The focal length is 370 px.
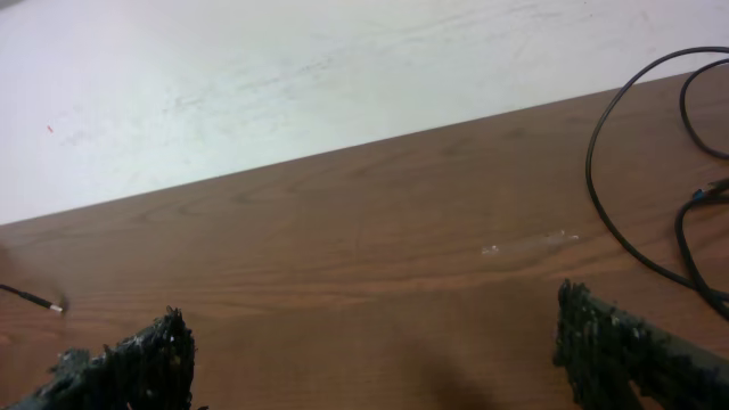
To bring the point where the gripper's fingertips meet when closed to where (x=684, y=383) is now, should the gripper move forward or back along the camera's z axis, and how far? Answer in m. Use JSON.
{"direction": "back", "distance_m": 0.037}

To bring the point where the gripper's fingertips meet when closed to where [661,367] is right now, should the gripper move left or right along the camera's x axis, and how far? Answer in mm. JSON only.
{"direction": "right", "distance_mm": 51}

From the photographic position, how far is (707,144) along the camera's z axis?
15.17 inches

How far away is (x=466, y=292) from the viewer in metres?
0.311

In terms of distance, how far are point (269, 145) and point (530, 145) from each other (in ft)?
1.365

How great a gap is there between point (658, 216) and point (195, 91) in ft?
2.087

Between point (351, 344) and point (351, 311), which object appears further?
point (351, 311)

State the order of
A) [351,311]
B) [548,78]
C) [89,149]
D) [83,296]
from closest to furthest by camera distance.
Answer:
1. [351,311]
2. [83,296]
3. [548,78]
4. [89,149]

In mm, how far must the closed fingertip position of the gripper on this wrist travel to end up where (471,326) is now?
214

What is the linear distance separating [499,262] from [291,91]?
1.383 feet

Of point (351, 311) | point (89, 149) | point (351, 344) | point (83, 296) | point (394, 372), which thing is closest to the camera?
point (394, 372)

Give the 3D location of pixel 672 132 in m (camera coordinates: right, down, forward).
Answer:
(0.357, -0.081, 0.419)

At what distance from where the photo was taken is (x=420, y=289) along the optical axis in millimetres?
327

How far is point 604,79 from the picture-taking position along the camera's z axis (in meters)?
0.536

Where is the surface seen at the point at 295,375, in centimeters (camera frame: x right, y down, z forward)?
(-5.1, 13.5, 28.9)

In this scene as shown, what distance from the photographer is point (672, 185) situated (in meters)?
0.349

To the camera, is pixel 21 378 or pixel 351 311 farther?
pixel 21 378

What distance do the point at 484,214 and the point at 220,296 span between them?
0.971 feet

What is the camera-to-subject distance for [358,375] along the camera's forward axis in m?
0.274

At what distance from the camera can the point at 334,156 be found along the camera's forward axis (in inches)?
24.64

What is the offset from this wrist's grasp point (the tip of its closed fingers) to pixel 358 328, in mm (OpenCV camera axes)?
(-2, 71, 216)

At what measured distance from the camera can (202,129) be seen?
64.2 cm

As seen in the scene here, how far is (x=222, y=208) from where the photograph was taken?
1.886ft

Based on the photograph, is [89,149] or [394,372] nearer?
[394,372]

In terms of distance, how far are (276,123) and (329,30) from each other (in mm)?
176

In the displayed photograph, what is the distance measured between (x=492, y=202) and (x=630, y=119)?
23.8 cm

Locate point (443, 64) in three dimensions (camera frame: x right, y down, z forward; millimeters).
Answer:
(123, -206, 546)
